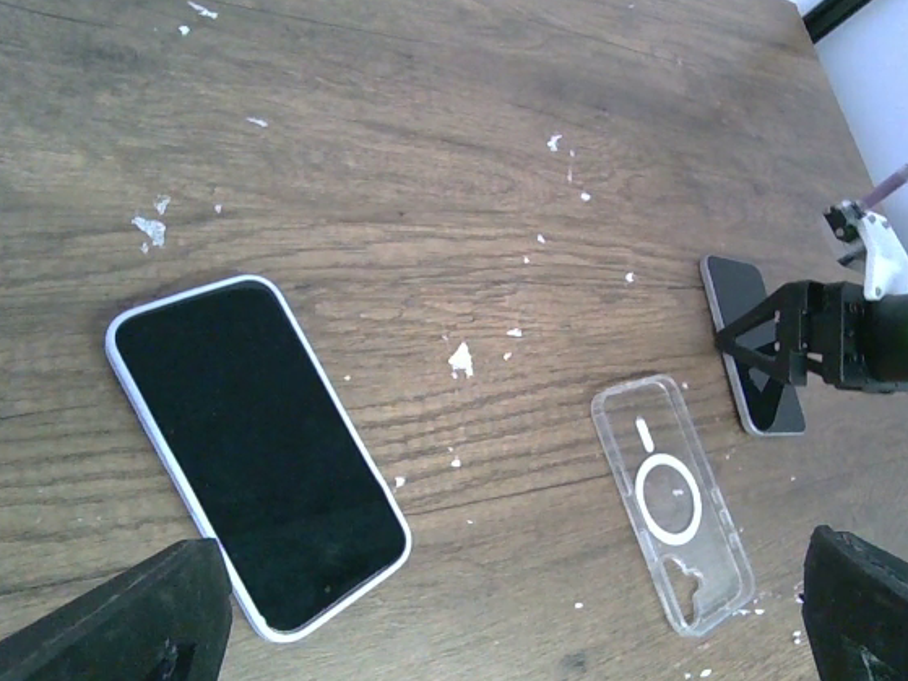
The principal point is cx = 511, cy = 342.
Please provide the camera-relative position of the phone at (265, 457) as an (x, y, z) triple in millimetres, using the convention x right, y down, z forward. (-105, 49, 271)
